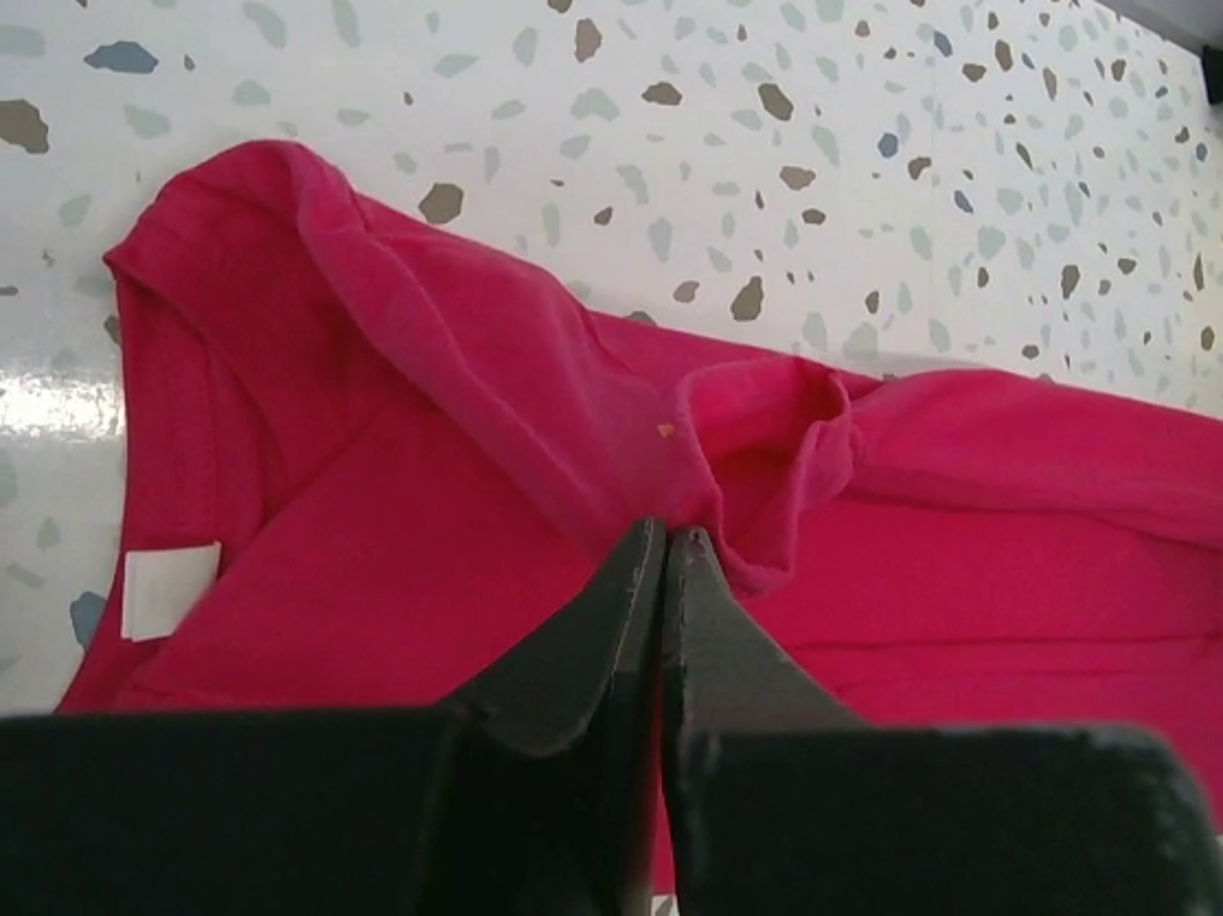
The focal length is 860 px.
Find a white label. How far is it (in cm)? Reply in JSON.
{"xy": [167, 581], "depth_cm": 26.0}
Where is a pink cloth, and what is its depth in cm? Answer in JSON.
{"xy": [410, 439], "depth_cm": 30.2}
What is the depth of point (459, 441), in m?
0.308
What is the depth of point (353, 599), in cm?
28.7
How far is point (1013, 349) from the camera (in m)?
0.477
